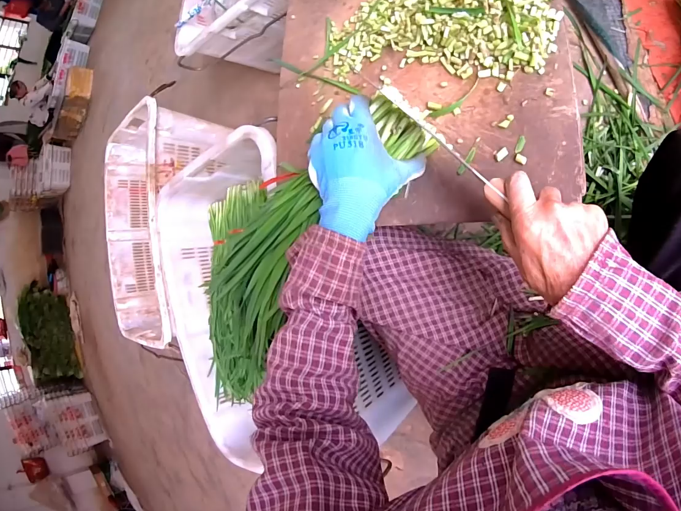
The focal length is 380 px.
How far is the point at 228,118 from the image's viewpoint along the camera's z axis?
4.069ft

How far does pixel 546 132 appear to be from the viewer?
0.305 metres

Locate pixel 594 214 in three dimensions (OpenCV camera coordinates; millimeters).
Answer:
(186, -27, 231)

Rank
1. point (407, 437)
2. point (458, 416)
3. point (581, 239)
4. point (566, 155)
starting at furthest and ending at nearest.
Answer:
point (407, 437)
point (458, 416)
point (566, 155)
point (581, 239)

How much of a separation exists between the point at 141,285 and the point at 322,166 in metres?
1.117

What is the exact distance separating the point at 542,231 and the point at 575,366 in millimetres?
225

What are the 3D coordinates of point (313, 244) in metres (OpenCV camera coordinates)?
(-0.024, -0.009, 0.339)

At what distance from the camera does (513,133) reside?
326mm

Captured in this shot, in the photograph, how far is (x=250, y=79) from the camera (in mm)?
1125

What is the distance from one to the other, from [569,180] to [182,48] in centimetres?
89.3

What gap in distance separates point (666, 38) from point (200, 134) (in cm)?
122.2

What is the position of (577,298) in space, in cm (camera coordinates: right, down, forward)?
(15.7, 3.4, 21.6)

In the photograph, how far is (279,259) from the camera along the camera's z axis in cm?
43.1

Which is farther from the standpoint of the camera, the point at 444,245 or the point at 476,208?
the point at 444,245

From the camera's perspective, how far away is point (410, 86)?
1.312 feet

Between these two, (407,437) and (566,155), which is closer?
(566,155)

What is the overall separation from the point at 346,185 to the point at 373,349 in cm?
44.6

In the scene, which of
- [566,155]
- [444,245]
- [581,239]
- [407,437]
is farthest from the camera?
[407,437]

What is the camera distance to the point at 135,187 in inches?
47.18

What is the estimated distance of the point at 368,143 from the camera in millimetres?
336

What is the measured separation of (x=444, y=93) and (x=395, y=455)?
2.989 ft

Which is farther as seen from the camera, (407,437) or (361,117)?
(407,437)

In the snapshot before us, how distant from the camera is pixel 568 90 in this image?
28.1 cm
